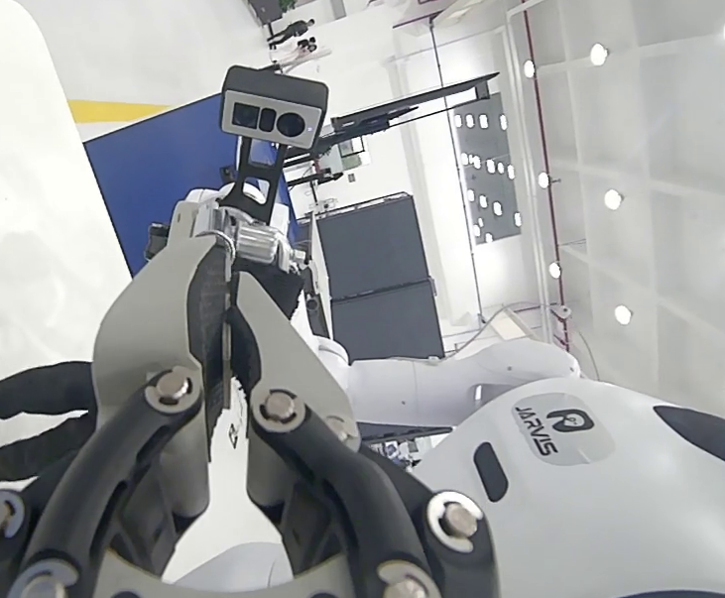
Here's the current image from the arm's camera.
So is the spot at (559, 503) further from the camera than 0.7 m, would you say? No
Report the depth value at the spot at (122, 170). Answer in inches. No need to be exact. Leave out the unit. 33
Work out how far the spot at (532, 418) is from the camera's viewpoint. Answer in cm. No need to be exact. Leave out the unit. 48
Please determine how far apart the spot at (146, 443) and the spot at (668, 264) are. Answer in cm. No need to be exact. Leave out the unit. 636
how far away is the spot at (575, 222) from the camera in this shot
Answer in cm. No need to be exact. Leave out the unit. 688
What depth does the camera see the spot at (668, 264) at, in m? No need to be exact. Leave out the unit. 5.62
